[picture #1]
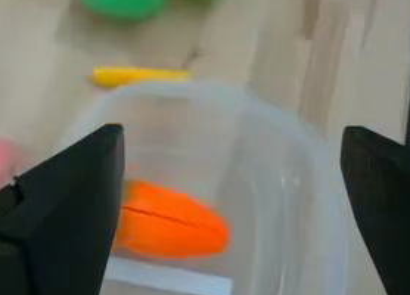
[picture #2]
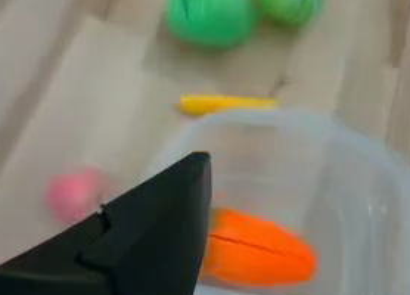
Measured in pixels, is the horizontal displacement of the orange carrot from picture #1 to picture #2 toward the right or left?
Right.
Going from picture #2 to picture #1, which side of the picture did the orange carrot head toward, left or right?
Left.
